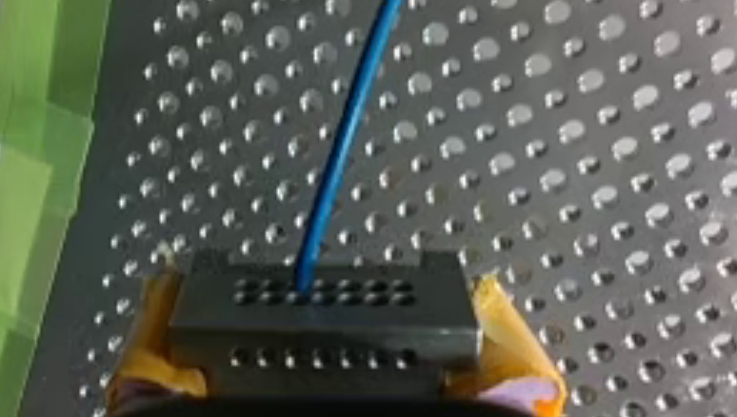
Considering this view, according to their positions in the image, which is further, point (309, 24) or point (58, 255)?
point (58, 255)

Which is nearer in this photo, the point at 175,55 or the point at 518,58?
the point at 518,58

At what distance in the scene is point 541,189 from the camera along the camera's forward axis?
1.111 feet

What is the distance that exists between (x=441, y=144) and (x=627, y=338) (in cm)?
10.6

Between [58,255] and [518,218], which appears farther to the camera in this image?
[58,255]

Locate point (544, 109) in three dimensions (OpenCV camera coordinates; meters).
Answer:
(0.066, -0.037, 0.330)

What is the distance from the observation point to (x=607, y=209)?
0.34m

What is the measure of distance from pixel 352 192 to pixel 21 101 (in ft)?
0.51

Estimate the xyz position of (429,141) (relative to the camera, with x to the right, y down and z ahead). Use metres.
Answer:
(0.024, -0.027, 0.341)

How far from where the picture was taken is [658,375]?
35.3 cm

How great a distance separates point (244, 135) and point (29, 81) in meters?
0.10

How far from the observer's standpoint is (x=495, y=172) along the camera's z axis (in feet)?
1.12

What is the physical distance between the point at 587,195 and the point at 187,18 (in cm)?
17.4

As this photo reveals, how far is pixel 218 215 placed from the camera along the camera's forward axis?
14.53 inches

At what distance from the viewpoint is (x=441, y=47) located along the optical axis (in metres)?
0.33

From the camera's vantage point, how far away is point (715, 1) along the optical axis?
0.31 metres

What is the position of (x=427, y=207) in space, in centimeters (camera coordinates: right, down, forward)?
(2.4, -0.1, 34.9)

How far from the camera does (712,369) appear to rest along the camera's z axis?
0.35 metres

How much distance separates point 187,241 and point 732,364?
226 mm

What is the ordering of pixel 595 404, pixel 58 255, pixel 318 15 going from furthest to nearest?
1. pixel 58 255
2. pixel 595 404
3. pixel 318 15

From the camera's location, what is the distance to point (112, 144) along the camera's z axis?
1.211 feet

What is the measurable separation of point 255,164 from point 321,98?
0.134 ft

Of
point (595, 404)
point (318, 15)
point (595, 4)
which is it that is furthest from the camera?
point (595, 404)
